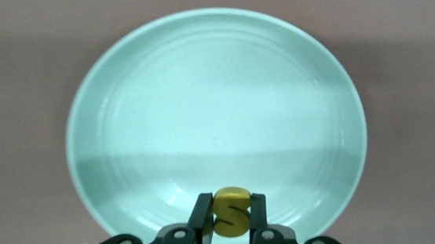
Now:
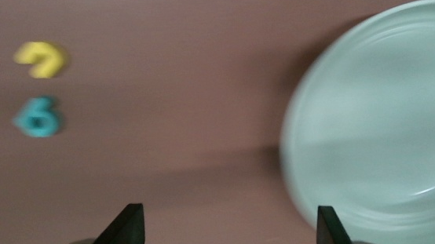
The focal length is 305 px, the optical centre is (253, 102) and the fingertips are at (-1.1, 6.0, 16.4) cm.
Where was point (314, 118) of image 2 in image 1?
[104, 122]
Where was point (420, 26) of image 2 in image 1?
[227, 36]
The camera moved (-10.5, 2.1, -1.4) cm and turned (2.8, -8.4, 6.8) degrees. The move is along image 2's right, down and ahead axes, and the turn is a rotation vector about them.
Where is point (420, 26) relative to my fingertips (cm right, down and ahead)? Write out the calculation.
Match in image 1: (227, 36)
Lens distortion: small
Without the rotation = (227, 36) rotated by (-2.8, 8.4, -6.8) degrees = (265, 52)
Parallax in x = 265 - 420 = -155 px
Pixels from centre = 265 - 253 = 12 px
Depth = (focal length × move right - pixels from centre × move ahead) / parallax = (305 × (-10.5) - 12 × (-1.4)) / (-155) = (-3202.5 - (-16.8)) / (-155) = -3185.7 / (-155) = 20.6 cm
Right of the camera ≈ 11.5 cm
Down from the camera ≈ -5.2 cm
Offset = (right, down, depth) - fingertips = (11.5, -5.2, 20.6) - (-1.1, 6.0, 16.4) = (12.6, -11.2, 4.2) cm
Between the fingers? no
